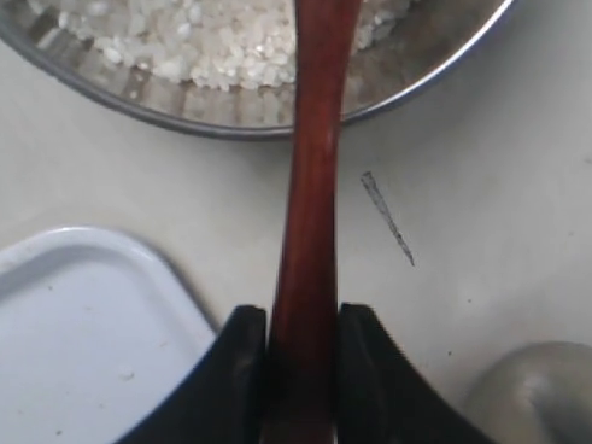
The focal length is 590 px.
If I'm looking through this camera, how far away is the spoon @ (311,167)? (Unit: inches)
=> 3.9
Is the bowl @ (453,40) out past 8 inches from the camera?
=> no
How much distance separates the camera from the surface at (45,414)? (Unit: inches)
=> 8.9
